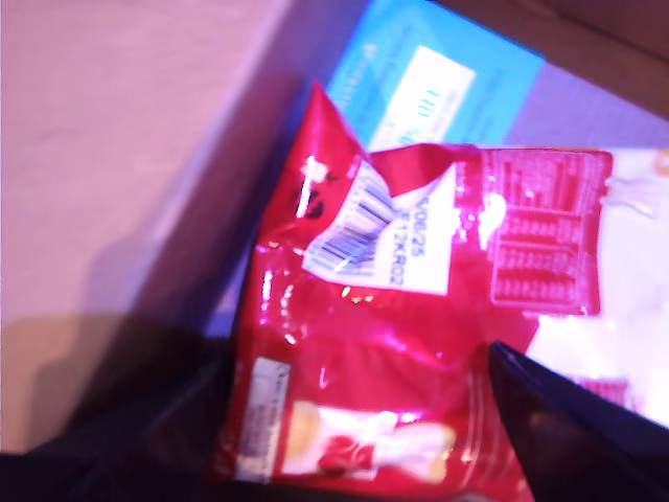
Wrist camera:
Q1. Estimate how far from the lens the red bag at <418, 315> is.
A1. 13.3 cm

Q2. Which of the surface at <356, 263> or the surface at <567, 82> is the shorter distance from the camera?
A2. the surface at <356, 263>

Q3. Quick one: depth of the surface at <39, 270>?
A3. 10.0 cm

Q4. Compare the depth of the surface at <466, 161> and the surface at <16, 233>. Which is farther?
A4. the surface at <466, 161>

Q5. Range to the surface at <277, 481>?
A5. 12.9 cm

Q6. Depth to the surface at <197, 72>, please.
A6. 10.3 cm

